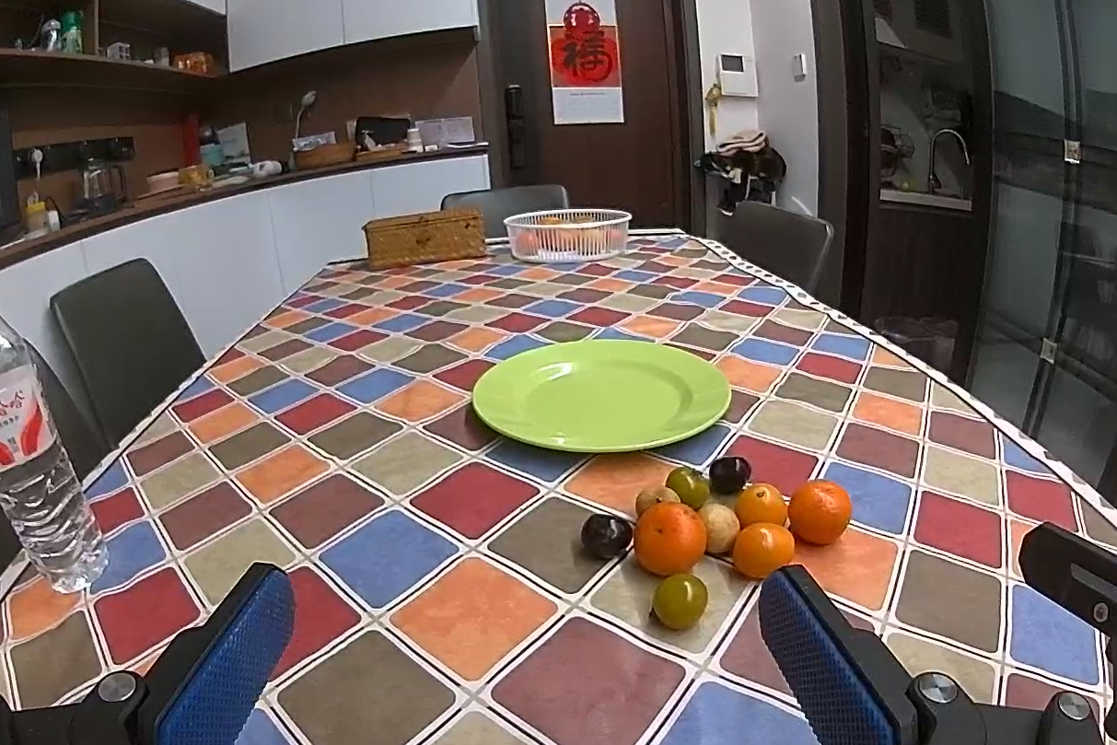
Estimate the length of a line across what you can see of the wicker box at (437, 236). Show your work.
Physical size ≈ 24.4 cm
Edge pixels: (367, 245), (482, 231)
Size in the image = √((482 − 367)² + (245 − 231)²) = 116 px
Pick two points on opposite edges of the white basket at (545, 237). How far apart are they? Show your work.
Physical size ≈ 23.6 cm
Edge pixels: (509, 237), (627, 234)
Size in the image = √((627 − 509)² + (237 − 234)²) = 118 px
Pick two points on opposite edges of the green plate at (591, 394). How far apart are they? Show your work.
Physical size ≈ 21.5 cm
Edge pixels: (472, 396), (729, 396)
Size in the image = 729 − 472 = 257 px
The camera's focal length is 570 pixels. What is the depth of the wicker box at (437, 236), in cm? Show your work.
Distance = focal length × physical size ÷ size in the image = 570 × 24.4 ÷ 116 = 119.9 cm
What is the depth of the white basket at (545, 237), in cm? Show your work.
Distance = focal length × physical size ÷ size in the image = 570 × 23.6 ÷ 118 = 114.0 cm
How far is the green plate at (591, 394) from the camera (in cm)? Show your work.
Distance = focal length × physical size ÷ size in the image = 570 × 21.5 ÷ 257 = 47.7 cm
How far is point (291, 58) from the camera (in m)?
1.757
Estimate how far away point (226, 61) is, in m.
1.747
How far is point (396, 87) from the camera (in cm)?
208.2
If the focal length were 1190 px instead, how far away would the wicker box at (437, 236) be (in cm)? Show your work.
Distance = focal length × physical size ÷ size in the image = 1190 × 24.4 ÷ 116 = 250.3 cm
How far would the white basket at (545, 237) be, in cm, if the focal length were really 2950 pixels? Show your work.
Distance = focal length × physical size ÷ size in the image = 2950 × 23.6 ÷ 118 = 590.0 cm
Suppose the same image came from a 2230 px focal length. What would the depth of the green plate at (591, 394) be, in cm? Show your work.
Distance = focal length × physical size ÷ size in the image = 2230 × 21.5 ÷ 257 = 186.6 cm
